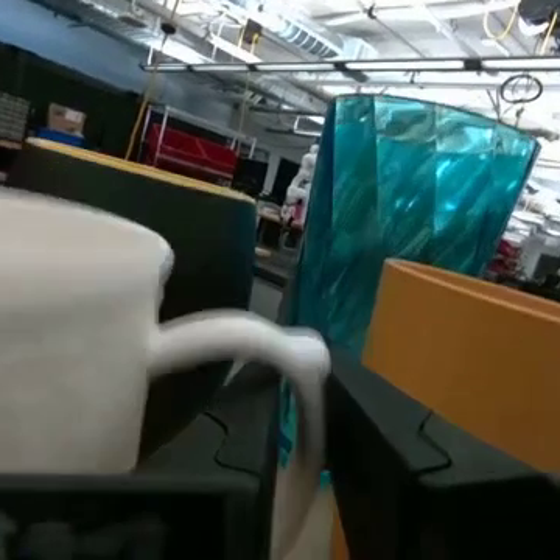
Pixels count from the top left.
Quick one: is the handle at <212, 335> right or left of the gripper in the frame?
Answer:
left
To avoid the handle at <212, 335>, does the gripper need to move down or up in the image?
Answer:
down
